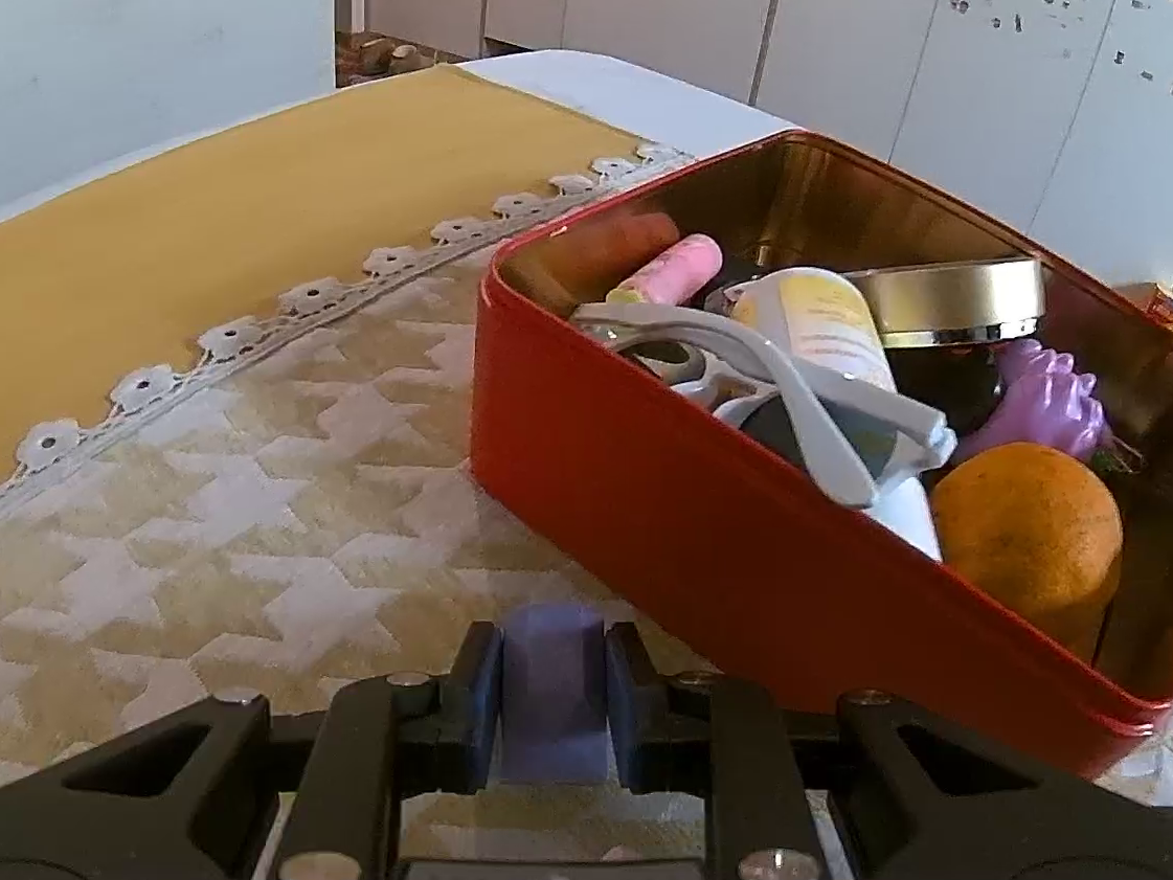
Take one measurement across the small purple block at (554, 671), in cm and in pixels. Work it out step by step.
Real size ≈ 3.1 cm
Endpoints: (554, 604), (554, 782)
Size in the image = 782 - 604 = 178 px
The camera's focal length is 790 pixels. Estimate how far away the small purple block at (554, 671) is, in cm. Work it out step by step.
Depth = focal length × real size / size in the image = 790 × 3.1 / 178 = 13.8 cm
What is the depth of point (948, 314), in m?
0.210
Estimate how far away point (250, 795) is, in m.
0.081
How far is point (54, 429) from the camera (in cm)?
21.0
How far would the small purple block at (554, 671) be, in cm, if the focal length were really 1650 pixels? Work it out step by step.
Depth = focal length × real size / size in the image = 1650 × 3.1 / 178 = 28.7 cm
